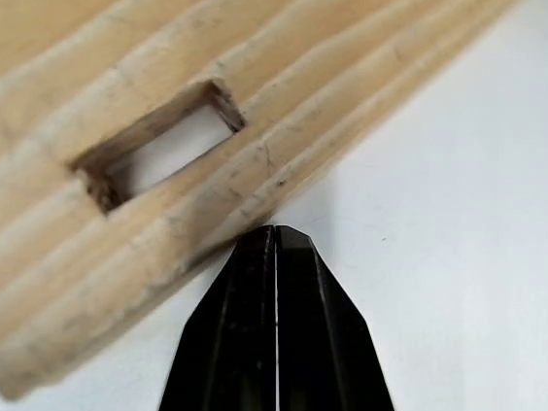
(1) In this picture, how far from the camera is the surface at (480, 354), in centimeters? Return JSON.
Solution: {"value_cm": 10.6}
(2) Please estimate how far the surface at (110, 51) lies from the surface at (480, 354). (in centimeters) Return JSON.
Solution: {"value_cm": 15.0}
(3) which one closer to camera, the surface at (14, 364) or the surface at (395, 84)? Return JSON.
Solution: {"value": "surface at (14, 364)"}
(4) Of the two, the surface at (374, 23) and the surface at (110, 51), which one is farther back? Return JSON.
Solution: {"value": "surface at (374, 23)"}
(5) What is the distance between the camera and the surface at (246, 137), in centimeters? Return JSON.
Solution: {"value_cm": 8.0}
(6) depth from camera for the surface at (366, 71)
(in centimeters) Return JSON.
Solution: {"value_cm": 9.3}
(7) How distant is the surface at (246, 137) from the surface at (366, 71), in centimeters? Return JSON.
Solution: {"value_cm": 4.4}
